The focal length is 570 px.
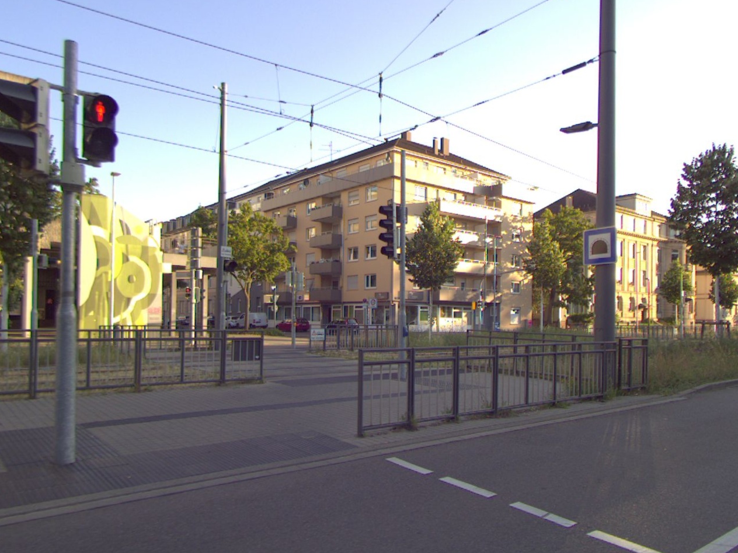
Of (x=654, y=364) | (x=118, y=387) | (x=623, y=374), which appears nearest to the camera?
(x=118, y=387)

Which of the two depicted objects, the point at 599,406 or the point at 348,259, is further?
the point at 348,259

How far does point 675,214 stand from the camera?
18.3 m

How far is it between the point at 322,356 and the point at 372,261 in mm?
38490

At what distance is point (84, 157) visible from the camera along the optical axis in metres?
5.08

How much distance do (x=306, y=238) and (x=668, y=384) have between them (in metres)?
55.6

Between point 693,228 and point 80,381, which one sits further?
point 693,228

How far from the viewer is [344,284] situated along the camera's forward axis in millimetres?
58979

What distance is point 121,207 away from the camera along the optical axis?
35.5 m

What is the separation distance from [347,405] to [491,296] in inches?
1797

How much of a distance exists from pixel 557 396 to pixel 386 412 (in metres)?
3.56

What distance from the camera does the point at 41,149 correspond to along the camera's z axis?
492 cm

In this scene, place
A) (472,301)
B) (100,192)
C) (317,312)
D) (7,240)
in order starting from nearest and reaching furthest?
(7,240), (100,192), (472,301), (317,312)

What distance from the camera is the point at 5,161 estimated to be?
191 inches

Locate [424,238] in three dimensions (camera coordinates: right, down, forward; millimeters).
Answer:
(2481, -1629, 26107)

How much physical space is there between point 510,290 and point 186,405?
190 feet

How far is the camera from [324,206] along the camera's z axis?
59986mm

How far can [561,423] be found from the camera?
742 centimetres

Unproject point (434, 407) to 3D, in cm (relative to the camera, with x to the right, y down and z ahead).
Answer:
(96, 184, 830)

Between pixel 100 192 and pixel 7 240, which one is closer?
pixel 7 240

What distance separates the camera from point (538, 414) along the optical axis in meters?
7.98

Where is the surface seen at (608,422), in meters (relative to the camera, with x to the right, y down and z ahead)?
(3.17, 1.86, 7.56)

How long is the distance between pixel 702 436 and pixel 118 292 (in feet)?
112
